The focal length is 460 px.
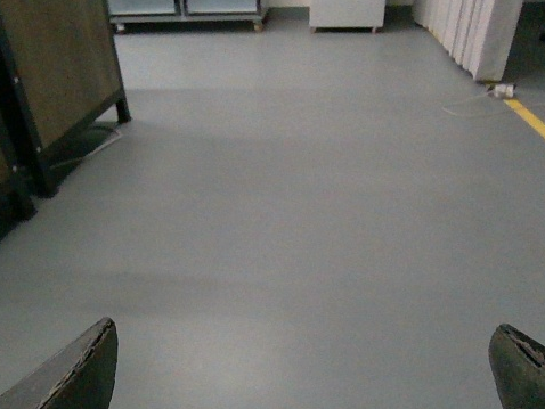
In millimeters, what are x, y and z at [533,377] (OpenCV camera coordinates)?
(49, 33, 83)

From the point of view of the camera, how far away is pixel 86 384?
80 mm

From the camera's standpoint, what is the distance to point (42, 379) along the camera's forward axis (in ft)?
0.242

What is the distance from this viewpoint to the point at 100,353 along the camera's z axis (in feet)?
0.282

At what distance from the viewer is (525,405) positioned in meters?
0.085

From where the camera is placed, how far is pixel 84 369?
3.12 inches

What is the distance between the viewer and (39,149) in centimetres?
129.9

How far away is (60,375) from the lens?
7.5 centimetres

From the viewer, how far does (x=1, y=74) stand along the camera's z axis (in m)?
1.172

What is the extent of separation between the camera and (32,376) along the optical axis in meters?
0.075
